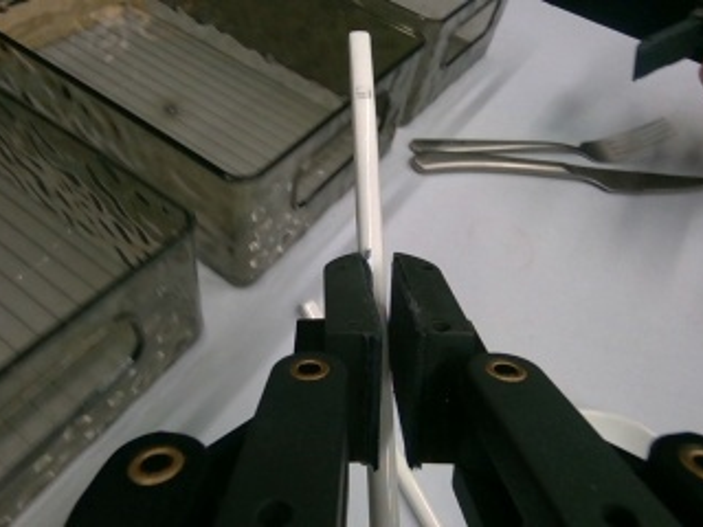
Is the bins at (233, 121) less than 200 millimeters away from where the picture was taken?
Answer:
No
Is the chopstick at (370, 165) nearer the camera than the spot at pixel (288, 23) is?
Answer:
Yes
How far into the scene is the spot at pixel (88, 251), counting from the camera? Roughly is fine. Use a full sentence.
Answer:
Measured from the camera, the spot at pixel (88, 251) is 233 millimeters away.
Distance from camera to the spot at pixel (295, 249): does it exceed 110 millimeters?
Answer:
Yes
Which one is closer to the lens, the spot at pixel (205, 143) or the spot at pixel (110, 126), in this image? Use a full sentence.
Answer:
In the depth comparison of the spot at pixel (205, 143) and the spot at pixel (110, 126), the closer one is the spot at pixel (110, 126).
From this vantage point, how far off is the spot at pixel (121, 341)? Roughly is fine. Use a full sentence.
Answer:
The distance between the lens and the spot at pixel (121, 341) is 162 millimeters.
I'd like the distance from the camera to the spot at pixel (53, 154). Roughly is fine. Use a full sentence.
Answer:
The spot at pixel (53, 154) appears at a camera distance of 197 millimeters.
